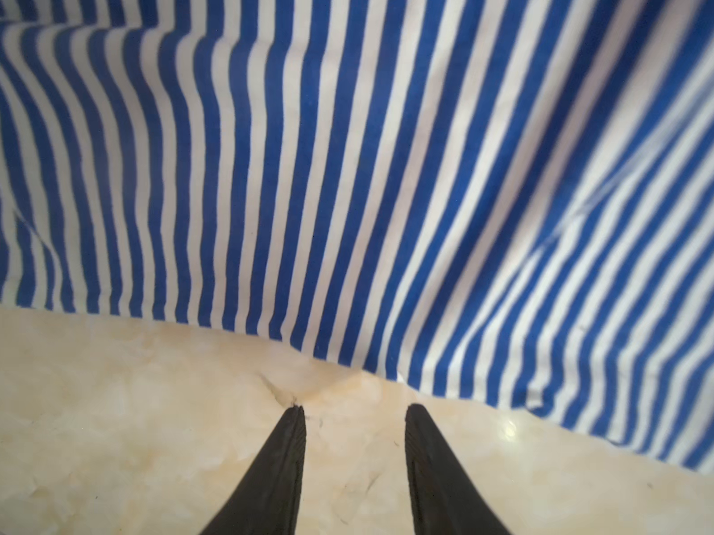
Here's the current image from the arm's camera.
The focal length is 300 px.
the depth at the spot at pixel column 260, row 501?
around 0.061m

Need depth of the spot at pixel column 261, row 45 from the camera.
around 0.079m

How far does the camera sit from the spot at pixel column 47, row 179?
around 0.103m

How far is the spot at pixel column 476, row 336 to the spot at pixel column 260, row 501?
around 0.082m

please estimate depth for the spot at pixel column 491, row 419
around 0.126m

